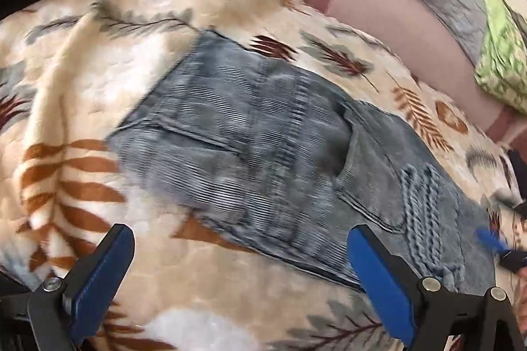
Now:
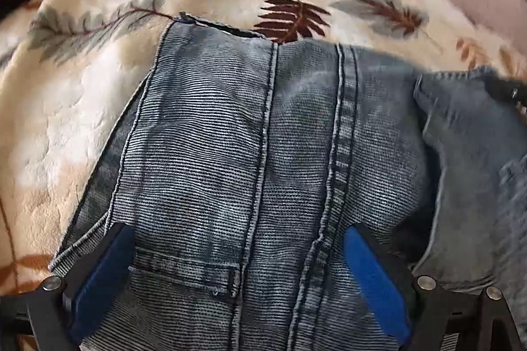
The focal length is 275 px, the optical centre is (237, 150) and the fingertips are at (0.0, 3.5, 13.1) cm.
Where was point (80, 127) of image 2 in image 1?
[132, 75]
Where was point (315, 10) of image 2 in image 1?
[287, 49]
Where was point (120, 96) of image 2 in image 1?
[162, 64]
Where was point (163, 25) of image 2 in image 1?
[193, 33]
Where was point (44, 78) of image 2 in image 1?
[101, 42]
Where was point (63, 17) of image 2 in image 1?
[114, 8]
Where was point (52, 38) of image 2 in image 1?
[106, 19]
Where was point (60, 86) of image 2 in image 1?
[114, 50]
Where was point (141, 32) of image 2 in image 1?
[177, 33]
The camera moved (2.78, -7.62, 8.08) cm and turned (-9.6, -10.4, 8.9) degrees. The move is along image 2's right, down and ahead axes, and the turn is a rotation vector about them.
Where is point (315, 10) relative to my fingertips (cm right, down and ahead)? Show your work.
Match in image 1: (287, 49)
Lens distortion: too large to triangulate
Depth by eye ≈ 22.9 cm
Right of the camera ≈ 7.3 cm
Down from the camera ≈ -13.3 cm
Offset = (right, down, depth) - fingertips = (7.3, -13.3, 22.9) - (0.0, 3.5, 13.1) = (7.3, -16.8, 9.8) cm
Would closing now pinch that exact spot? no
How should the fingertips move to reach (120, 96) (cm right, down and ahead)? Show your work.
Match in image 1: (162, 64)
Lens distortion: small
With the camera's turn undone = (162, 64) rotated by (9.6, 10.4, -8.9) degrees = (194, 24)
Shift in x = 194 - 120 = 74 px
Pixels from centre = 194 - 237 = -43 px
Depth = (focal length · move right - pixels from centre · move ahead) / shift = (275 · 2.78 - (-43) · 8.08) / 74 = (764.5 - (-347.44)) / 74 = 1111.94 / 74 = 15.0 cm
Right of the camera ≈ -7.0 cm
Down from the camera ≈ -3.2 cm
Offset = (right, down, depth) - fingertips = (-7.0, -3.2, 15.0) - (0.0, 3.5, 13.1) = (-7.0, -6.7, 1.9) cm
Would closing now pinch that exact spot? no
